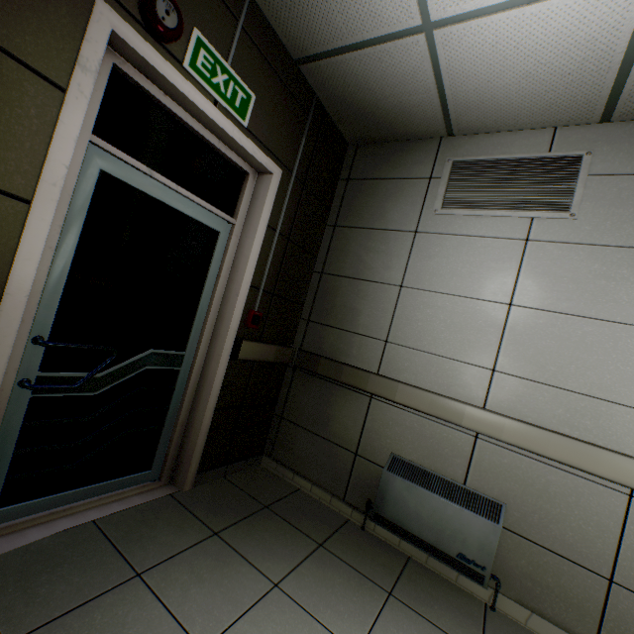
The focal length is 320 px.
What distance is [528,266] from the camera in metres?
2.26

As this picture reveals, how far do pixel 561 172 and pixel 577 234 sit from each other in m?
0.47

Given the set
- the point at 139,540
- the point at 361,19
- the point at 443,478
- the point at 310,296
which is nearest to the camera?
the point at 139,540

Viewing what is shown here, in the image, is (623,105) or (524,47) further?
(623,105)

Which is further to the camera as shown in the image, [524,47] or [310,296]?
[310,296]

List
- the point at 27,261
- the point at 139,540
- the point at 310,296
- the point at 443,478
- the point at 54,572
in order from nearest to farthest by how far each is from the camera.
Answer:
the point at 27,261, the point at 54,572, the point at 139,540, the point at 443,478, the point at 310,296

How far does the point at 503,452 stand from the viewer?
215 cm

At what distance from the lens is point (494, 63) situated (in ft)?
6.46

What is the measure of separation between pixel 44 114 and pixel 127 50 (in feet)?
1.78

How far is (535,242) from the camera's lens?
227 cm

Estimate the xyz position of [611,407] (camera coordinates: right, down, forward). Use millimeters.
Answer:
(1786, 549, 1921)

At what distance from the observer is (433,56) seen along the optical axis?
205 centimetres

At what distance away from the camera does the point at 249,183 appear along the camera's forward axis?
2426mm

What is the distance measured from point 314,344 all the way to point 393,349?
0.77 metres

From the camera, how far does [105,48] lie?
1.42 metres

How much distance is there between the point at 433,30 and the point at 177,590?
11.0 feet

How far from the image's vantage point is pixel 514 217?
2361 millimetres

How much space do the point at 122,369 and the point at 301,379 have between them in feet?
5.05

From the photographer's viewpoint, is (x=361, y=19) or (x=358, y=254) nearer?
(x=361, y=19)

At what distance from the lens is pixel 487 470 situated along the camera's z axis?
2178 millimetres

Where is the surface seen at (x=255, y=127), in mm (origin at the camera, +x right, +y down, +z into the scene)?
(-433, -1328, 2219)

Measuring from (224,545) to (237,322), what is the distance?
1.44 meters

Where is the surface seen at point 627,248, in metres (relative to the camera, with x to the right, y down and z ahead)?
(1.97, -0.44, 2.01)
